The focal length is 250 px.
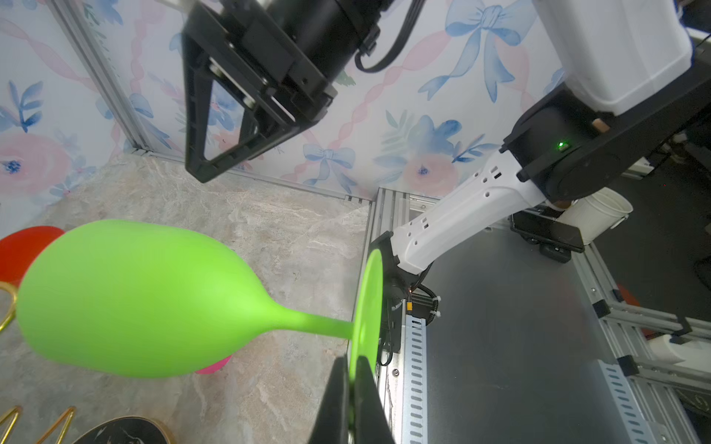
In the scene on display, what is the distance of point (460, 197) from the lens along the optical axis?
311 millimetres

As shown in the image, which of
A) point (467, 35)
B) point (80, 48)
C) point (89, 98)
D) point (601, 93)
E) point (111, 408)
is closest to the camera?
point (601, 93)

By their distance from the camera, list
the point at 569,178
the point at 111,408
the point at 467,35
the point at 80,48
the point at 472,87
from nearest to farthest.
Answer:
the point at 569,178
the point at 111,408
the point at 467,35
the point at 472,87
the point at 80,48

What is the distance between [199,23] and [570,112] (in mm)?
313

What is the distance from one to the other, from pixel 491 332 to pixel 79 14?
3.419 feet

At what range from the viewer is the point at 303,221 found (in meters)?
0.60

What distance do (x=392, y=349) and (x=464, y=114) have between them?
46.5 cm

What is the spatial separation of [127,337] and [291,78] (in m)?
0.13

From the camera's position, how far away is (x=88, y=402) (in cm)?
35.4

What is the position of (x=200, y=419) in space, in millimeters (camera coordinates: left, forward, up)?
(217, 359, -261)

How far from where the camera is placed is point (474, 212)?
297 mm

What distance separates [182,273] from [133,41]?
72.6 centimetres

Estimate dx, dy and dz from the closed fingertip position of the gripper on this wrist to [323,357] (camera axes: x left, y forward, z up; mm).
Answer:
(46, 332, -160)

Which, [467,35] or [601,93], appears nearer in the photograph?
[601,93]

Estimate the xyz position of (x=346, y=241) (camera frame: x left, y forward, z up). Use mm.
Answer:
(11, 577, -34)

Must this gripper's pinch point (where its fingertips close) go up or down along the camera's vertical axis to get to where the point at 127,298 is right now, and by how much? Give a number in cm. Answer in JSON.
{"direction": "up", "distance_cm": 2.5}

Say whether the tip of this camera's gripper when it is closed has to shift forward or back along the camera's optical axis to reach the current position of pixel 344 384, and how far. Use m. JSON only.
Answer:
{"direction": "back", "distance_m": 0.018}

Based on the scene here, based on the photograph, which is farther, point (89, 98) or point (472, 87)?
point (89, 98)

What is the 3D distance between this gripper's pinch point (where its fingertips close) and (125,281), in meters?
0.09

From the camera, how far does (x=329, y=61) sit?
150 mm

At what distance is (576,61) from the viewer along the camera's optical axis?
0.647 feet

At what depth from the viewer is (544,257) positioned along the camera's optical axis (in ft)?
1.99

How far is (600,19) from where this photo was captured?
16.7cm

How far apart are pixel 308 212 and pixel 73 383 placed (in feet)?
1.52

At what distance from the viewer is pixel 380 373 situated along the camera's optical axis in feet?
1.37

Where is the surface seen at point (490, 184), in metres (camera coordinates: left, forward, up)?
(-0.161, 0.287, 0.045)

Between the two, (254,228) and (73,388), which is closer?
(73,388)
